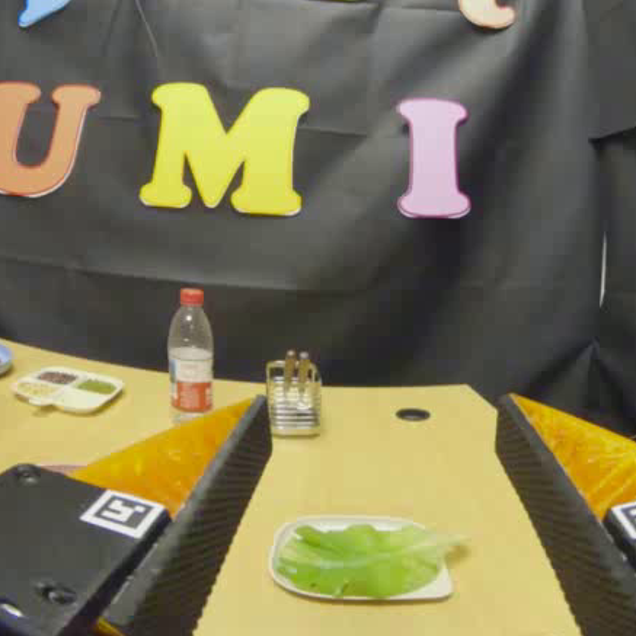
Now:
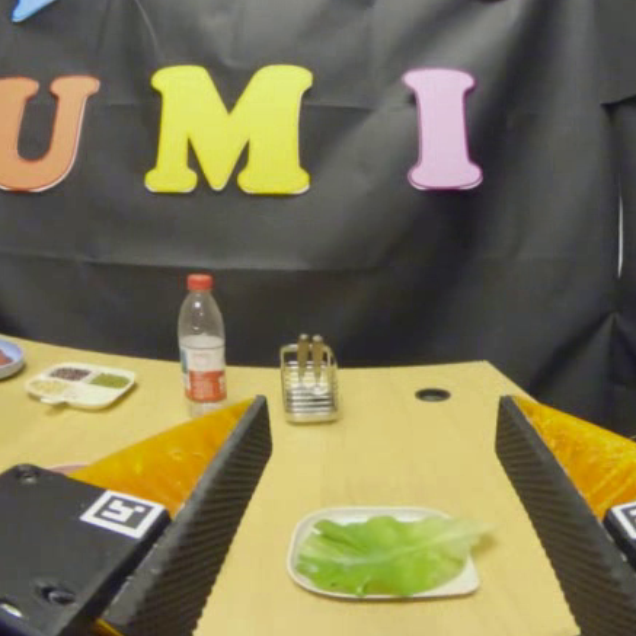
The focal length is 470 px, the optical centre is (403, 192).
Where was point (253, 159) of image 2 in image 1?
[248, 179]
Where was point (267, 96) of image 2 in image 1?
[264, 118]
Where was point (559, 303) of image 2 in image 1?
[540, 330]
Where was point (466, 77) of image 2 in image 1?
[459, 109]
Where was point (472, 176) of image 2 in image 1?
[460, 206]
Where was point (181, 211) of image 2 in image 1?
[174, 226]
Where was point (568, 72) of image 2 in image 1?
[559, 105]
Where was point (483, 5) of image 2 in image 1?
[480, 36]
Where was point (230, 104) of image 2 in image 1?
[228, 123]
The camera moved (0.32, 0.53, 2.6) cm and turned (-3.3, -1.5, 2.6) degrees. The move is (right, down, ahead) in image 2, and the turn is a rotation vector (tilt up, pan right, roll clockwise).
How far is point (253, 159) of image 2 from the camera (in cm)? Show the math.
Same point in image 1: (248, 179)
Lens distortion: too large to triangulate
Estimated depth ≈ 95.4 cm
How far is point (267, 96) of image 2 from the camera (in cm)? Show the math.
Same point in image 1: (264, 118)
Lens distortion: too large to triangulate
Estimated depth ≈ 97.3 cm
